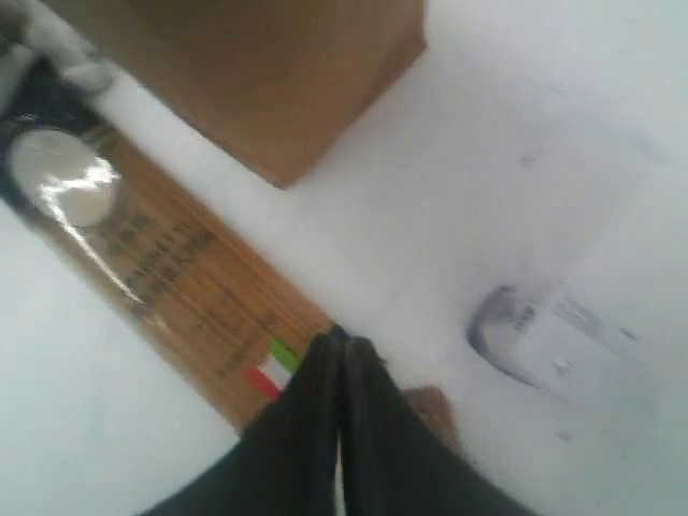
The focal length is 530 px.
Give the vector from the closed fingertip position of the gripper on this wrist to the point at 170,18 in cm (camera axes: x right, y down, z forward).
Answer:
(-5.0, -9.5, 3.7)

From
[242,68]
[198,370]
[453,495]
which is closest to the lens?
[453,495]

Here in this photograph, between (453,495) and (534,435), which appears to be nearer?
(453,495)

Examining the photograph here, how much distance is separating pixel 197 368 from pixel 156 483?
83 millimetres

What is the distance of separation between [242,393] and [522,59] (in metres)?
0.283

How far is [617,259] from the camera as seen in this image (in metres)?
0.340

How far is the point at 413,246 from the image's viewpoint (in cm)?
34.9

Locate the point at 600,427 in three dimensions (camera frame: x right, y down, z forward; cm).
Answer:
(15.8, 11.8, 32.9)

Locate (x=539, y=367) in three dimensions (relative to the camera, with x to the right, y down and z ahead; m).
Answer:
(0.088, 0.059, 0.239)

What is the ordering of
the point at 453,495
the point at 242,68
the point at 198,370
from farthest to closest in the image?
the point at 198,370
the point at 242,68
the point at 453,495

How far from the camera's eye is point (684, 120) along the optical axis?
348 mm

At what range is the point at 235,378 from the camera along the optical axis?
32.4 cm

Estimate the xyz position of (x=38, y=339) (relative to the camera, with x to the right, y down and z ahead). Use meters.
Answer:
(-0.202, 0.069, 0.355)

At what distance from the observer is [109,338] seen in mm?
352

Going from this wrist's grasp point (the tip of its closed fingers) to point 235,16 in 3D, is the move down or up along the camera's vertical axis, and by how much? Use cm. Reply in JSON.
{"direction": "up", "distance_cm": 10.0}

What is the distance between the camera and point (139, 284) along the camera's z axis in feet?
1.083

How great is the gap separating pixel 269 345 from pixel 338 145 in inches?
5.46

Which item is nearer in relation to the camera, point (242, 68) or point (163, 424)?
point (242, 68)

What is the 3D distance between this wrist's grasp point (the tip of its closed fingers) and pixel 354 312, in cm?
22.7

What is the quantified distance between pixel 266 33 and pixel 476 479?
15.8cm

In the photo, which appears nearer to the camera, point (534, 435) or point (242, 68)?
point (242, 68)

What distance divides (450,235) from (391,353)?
0.281ft

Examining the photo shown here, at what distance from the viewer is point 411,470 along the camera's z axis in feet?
0.228

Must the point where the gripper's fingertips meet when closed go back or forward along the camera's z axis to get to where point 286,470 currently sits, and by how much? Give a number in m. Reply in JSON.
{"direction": "back", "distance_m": 0.052}

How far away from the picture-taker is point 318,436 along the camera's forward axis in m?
0.078

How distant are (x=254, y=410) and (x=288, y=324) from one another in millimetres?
55

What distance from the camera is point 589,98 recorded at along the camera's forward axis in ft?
1.157
